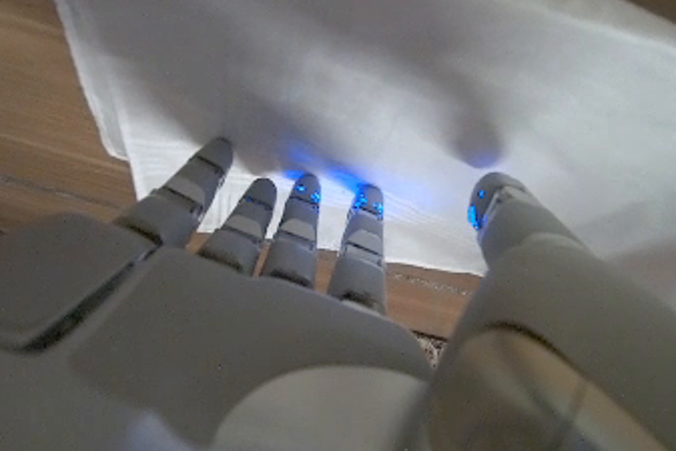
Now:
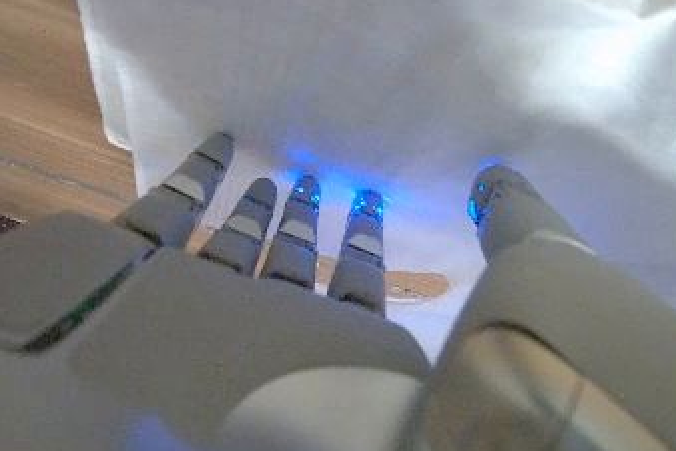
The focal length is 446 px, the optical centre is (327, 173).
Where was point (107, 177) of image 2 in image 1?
[108, 188]
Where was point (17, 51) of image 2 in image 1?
out of view
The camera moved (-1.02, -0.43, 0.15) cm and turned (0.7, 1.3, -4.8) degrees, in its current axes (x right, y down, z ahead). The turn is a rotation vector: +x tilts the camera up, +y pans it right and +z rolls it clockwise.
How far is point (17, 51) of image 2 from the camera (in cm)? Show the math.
In image 1: out of view, so can't triangulate
Depth by eye ≈ 17.8 cm
